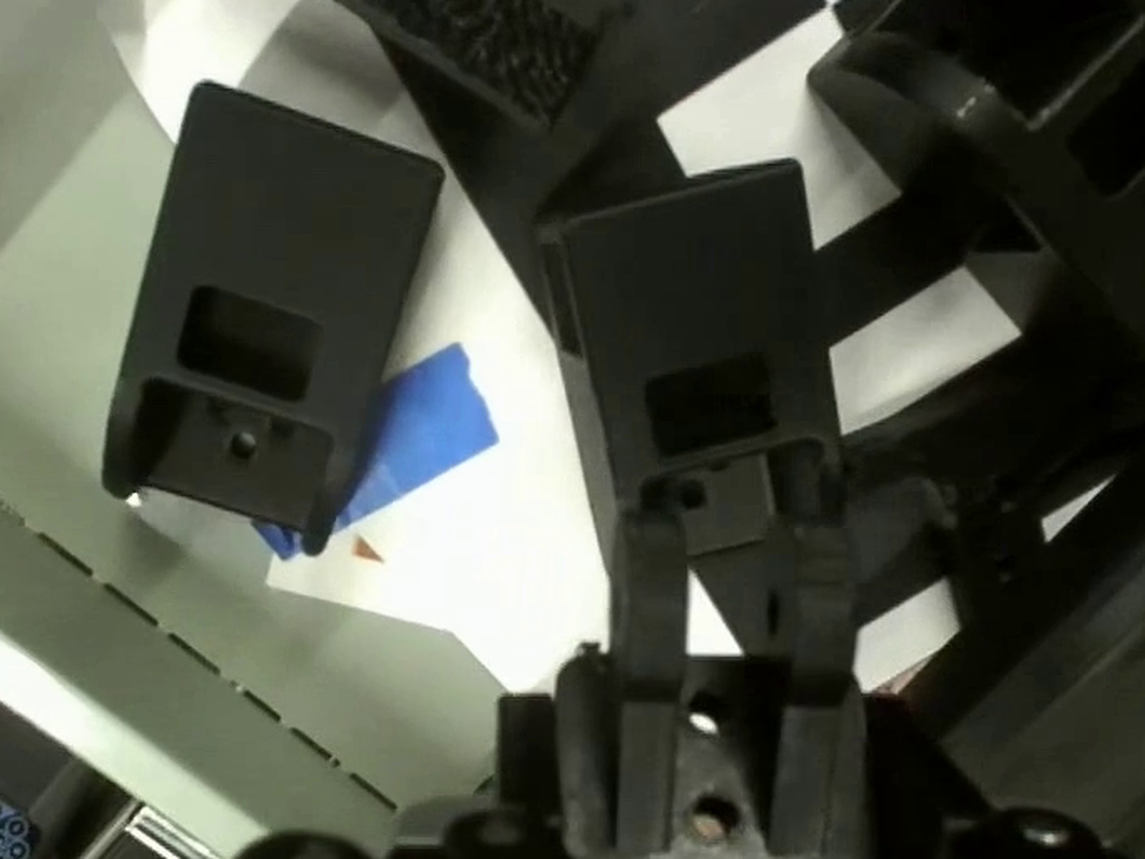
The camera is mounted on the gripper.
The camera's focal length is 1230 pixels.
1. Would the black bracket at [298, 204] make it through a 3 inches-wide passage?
Yes.
